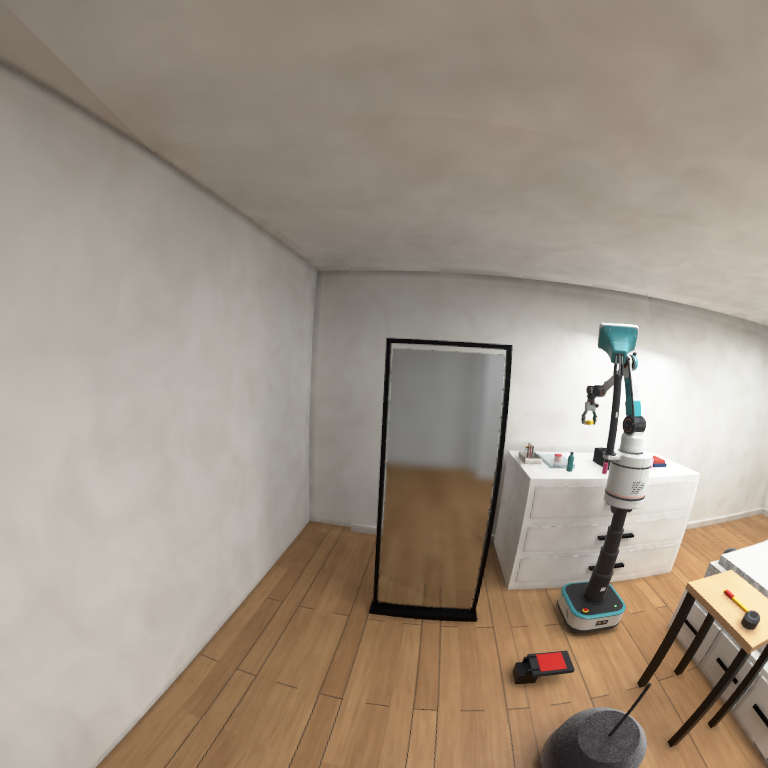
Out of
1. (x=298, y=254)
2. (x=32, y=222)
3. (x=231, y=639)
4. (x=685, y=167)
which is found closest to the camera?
(x=32, y=222)

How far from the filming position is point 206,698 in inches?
43.68

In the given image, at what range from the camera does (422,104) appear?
0.903 meters

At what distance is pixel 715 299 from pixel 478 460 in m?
3.238

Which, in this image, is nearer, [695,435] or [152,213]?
[152,213]

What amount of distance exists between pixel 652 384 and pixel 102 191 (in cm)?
458.6

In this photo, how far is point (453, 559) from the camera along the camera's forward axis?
2.048m

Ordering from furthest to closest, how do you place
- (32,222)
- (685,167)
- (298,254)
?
(298,254), (685,167), (32,222)

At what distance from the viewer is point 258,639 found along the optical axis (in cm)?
169.5

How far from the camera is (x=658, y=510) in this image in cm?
213.2

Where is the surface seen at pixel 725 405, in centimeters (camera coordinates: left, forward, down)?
(-427.5, 276.4, 26.9)

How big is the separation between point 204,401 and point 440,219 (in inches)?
69.89

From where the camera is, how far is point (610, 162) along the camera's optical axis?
1004 millimetres

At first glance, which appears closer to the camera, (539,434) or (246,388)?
(246,388)

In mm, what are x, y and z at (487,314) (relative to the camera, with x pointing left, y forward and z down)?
(-1005, 3182, -675)

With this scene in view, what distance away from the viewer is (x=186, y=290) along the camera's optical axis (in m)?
1.506

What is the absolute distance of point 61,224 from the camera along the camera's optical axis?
0.715m

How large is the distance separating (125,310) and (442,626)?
8.667ft

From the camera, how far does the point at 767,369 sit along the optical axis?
258.4cm

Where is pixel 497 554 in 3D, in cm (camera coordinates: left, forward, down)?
(-111.1, 294.8, 166.9)

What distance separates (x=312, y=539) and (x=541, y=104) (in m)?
3.669

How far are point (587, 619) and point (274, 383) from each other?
293.8cm

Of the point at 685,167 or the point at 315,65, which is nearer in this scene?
the point at 315,65
